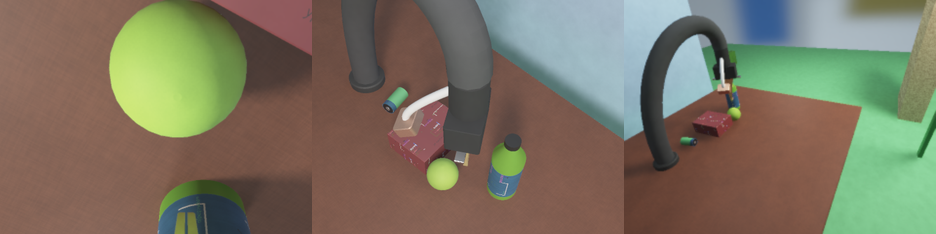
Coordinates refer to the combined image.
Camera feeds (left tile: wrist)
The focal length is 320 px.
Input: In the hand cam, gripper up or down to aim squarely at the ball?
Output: Up.
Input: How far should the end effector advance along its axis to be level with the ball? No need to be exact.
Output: 0.02 meters.
